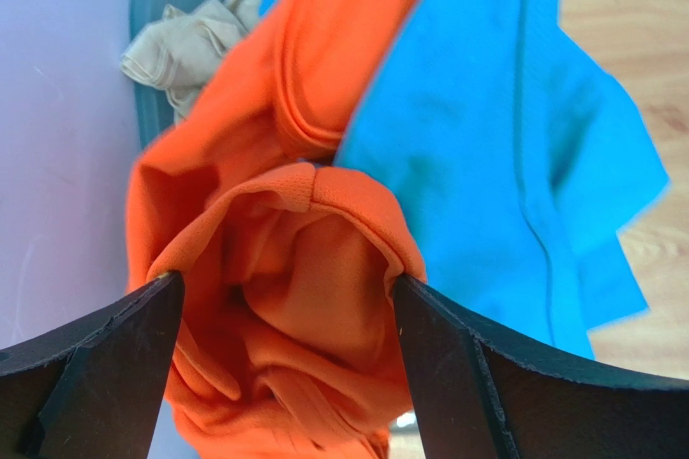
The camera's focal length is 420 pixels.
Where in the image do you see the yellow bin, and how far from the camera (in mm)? I don't see any yellow bin in this image.
